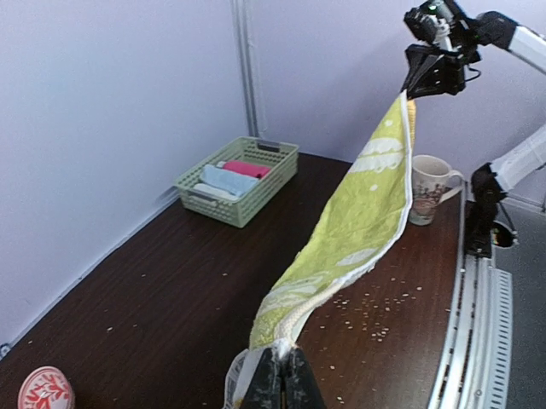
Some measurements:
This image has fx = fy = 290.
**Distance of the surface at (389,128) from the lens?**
34.5 centimeters

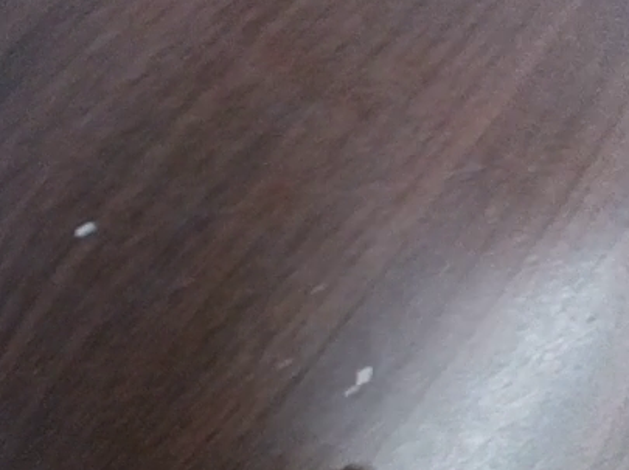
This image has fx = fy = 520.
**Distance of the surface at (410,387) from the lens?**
9.7 centimeters

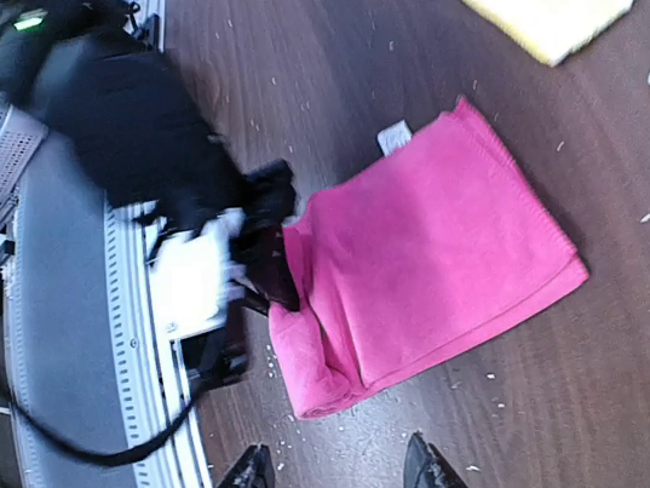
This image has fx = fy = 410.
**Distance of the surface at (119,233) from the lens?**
47.2 centimeters

